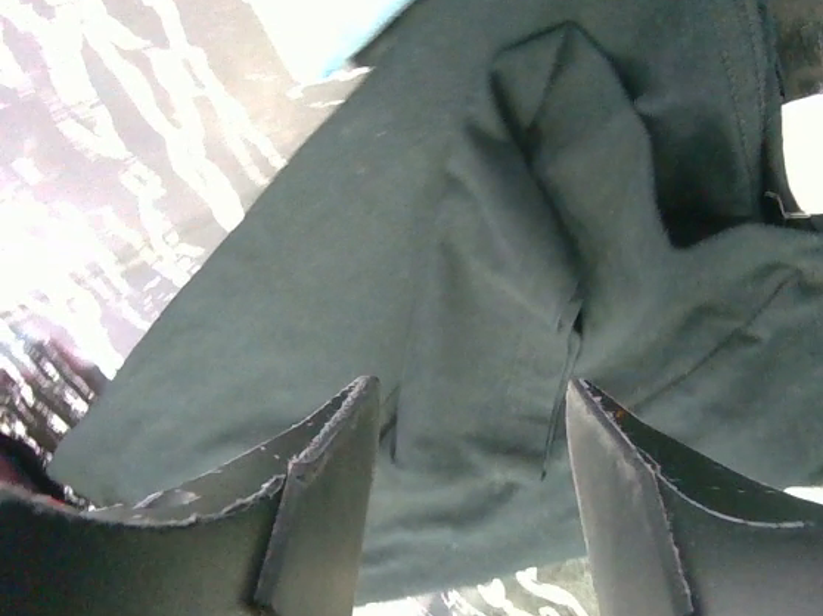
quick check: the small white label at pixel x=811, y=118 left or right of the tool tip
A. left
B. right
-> B
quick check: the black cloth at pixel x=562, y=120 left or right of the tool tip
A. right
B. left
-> A
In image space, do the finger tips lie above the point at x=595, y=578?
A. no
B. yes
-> B
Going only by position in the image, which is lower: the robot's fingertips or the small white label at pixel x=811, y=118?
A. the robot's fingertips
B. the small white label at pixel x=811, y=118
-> A
